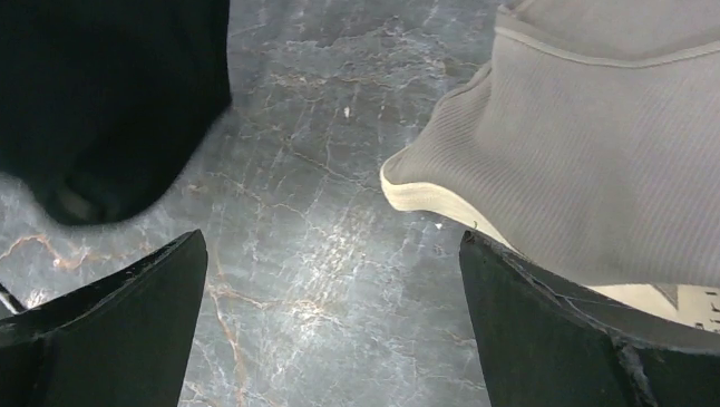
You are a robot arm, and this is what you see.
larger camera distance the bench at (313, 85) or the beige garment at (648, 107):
The bench.
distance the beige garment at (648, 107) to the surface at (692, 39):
2.7 cm.
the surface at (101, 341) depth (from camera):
8.2 cm.
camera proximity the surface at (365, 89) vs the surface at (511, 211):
The surface at (511, 211).
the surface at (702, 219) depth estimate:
14.2 cm.
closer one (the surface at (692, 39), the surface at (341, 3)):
The surface at (692, 39).
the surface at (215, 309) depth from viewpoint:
28.1 cm.
